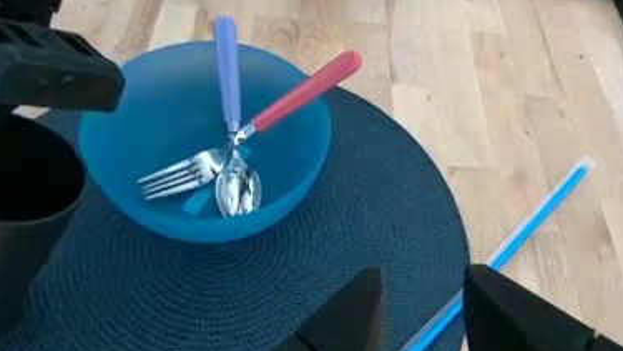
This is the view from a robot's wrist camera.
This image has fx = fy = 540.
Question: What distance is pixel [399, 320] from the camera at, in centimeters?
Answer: 37.7 cm or so.

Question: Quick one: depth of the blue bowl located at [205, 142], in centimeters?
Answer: Roughly 45.8 cm.

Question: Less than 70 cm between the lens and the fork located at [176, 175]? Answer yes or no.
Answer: yes

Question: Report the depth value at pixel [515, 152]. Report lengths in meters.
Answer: Around 0.488 m.

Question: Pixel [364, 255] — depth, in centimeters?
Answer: Around 40.8 cm.

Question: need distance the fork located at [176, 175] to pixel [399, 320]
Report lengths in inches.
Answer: approx 8.0 in

